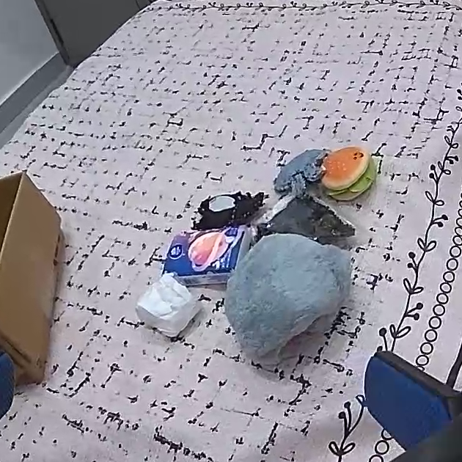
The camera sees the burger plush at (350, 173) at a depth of 466 mm.
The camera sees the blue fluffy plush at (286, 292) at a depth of 364 mm.
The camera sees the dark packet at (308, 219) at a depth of 470 mm.
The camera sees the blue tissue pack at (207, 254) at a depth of 471 mm.
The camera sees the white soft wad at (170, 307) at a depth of 443 mm.
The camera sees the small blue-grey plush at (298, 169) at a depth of 503 mm.
